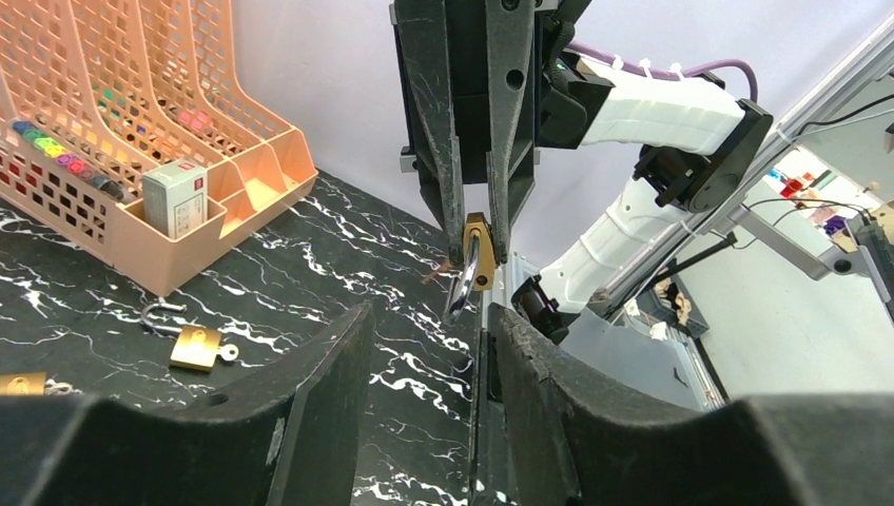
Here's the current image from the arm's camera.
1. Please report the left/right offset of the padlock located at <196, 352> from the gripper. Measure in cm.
24.4 centimetres to the left
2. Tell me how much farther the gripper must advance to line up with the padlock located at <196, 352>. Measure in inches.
5.4 inches
